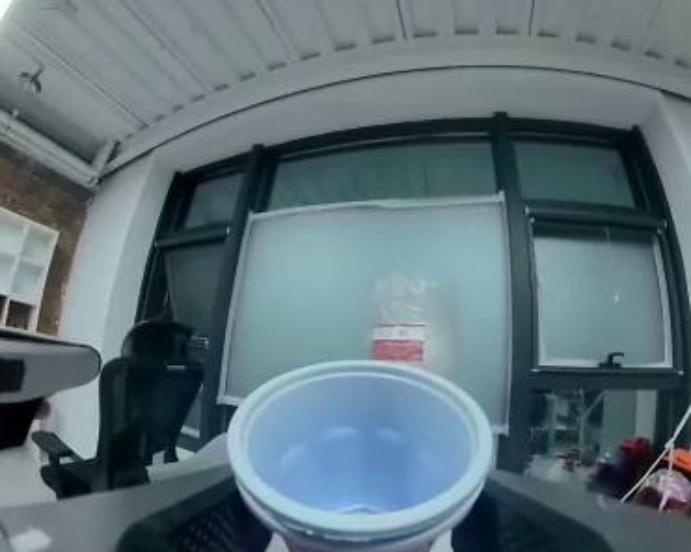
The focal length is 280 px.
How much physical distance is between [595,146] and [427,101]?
1124mm

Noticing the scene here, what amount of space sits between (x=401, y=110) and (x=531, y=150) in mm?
847

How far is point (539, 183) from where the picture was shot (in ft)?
4.77

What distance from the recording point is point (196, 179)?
7.990 feet

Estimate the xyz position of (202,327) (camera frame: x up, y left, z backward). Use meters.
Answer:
(-0.343, 1.040, -1.900)

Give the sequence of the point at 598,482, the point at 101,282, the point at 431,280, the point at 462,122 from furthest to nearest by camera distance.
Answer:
the point at 101,282
the point at 462,122
the point at 598,482
the point at 431,280

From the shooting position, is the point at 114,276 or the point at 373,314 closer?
the point at 373,314

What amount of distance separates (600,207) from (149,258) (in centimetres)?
305.5

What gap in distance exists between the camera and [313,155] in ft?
6.74

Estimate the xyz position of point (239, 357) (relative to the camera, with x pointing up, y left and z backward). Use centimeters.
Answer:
(-47.9, 65.5, -161.9)

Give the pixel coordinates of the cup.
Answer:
(358,474)

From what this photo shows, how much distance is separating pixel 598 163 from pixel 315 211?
182.5 centimetres

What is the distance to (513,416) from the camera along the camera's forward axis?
1018 millimetres

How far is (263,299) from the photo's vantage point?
5.537 feet

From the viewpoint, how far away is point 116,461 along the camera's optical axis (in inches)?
26.63

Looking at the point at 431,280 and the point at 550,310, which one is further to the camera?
the point at 550,310

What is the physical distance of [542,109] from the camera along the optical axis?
55.24 inches

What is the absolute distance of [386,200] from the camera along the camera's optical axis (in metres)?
1.65
